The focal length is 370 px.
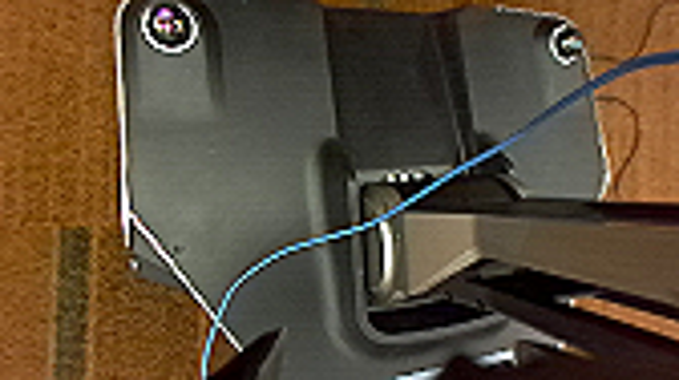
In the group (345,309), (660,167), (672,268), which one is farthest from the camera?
(660,167)

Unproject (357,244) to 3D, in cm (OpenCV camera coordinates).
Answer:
(1.8, 5.4, 36.6)

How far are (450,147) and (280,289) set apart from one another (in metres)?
0.291

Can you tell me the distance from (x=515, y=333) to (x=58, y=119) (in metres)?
0.738

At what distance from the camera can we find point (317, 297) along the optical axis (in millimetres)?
381

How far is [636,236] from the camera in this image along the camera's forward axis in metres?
0.170

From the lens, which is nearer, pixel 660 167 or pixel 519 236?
pixel 519 236

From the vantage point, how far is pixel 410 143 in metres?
0.479

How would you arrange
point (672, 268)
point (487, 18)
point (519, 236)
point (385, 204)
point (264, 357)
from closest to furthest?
point (264, 357)
point (672, 268)
point (519, 236)
point (385, 204)
point (487, 18)

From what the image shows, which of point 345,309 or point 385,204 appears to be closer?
point 385,204

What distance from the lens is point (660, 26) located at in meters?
0.999

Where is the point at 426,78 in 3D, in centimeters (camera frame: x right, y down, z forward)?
(12.1, -15.4, 50.7)

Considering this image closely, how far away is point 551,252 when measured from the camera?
0.686 ft

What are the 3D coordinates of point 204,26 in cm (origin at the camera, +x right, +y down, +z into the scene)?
(-14.4, -17.4, 39.0)

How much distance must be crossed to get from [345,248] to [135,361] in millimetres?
479

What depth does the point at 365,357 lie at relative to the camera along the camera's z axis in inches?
15.35

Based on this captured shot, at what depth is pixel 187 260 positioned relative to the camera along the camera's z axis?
362 mm

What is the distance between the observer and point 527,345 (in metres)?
0.124

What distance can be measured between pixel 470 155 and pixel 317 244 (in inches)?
9.54

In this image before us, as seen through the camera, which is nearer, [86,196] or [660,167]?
[86,196]

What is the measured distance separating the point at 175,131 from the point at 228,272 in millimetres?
154

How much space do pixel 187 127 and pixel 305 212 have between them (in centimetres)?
15.0

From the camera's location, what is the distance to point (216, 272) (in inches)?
14.39
